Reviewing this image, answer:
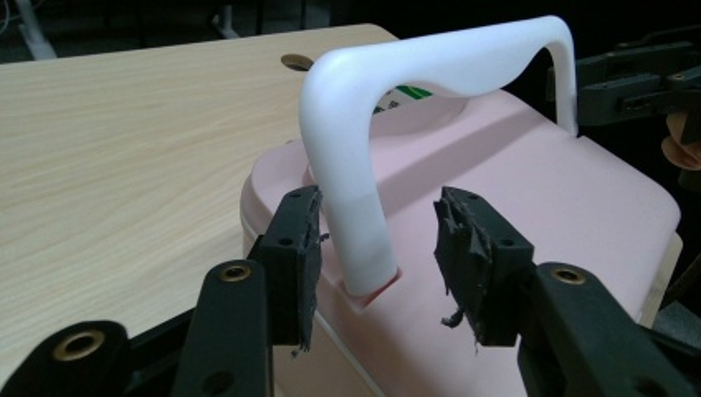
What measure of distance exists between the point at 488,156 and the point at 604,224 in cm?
6.9

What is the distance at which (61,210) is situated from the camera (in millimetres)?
274

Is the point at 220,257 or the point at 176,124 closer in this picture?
the point at 220,257

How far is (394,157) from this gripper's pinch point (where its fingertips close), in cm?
8.2

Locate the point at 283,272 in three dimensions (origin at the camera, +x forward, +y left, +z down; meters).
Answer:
(0.070, 0.013, 0.014)

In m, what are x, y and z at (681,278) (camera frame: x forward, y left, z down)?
(0.383, -0.356, 0.086)

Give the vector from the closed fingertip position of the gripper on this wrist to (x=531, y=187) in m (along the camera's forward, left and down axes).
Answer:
(0.082, -0.089, -0.013)

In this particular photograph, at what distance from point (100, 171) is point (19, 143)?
0.237 ft

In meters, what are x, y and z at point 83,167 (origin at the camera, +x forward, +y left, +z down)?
(0.305, 0.229, -0.026)

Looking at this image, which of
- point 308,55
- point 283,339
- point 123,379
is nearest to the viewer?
point 123,379

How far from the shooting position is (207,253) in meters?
0.282

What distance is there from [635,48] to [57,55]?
1740 millimetres

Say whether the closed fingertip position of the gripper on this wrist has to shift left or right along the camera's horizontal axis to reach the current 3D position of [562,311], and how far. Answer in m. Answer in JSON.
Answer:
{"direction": "right", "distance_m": 0.024}

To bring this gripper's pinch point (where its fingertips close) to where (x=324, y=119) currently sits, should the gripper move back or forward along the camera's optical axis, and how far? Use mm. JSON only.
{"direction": "back", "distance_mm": 23}

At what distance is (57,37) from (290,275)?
6.114 feet

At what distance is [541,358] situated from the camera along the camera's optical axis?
0.067m

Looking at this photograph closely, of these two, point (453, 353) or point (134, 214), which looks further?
point (134, 214)

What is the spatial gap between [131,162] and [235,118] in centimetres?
12.0

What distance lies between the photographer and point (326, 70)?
9.2 cm

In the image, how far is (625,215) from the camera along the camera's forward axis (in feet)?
0.650

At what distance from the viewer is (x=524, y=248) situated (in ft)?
0.231

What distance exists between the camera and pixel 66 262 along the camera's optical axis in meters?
0.250

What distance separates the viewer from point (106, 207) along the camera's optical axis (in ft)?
0.936

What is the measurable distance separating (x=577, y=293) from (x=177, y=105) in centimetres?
41.7

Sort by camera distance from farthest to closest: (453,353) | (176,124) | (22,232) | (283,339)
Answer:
(176,124) > (22,232) > (453,353) > (283,339)

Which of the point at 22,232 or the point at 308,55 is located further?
the point at 308,55

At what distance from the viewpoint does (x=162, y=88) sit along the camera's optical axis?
0.403m
